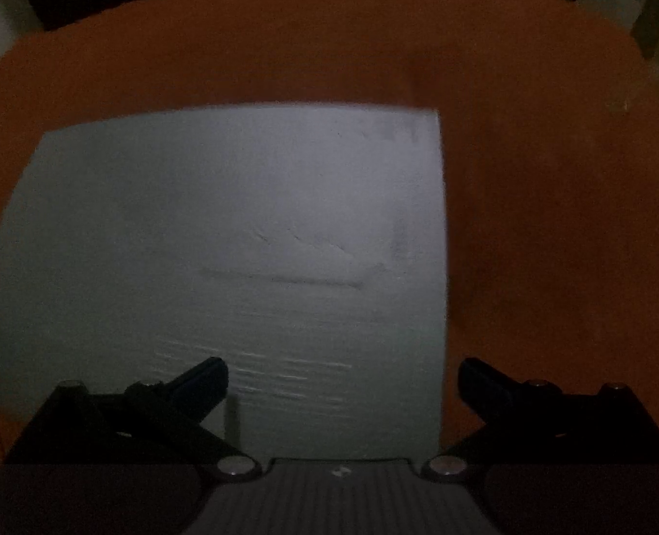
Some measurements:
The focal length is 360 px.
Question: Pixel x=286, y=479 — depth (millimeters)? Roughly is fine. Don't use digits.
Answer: Fifty-three millimetres

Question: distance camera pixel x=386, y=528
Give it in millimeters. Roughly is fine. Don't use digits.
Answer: Forty-one millimetres

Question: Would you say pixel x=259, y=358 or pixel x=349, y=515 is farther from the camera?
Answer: Pixel x=259, y=358

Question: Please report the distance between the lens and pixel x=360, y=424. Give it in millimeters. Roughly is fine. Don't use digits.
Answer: One hundred ninety-one millimetres

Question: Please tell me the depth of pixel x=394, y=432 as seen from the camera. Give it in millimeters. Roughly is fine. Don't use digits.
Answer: One hundred eighty-eight millimetres

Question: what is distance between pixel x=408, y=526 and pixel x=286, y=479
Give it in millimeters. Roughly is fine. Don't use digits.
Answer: Twenty-two millimetres

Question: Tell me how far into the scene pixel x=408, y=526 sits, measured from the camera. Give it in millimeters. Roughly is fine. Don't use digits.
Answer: Forty-one millimetres

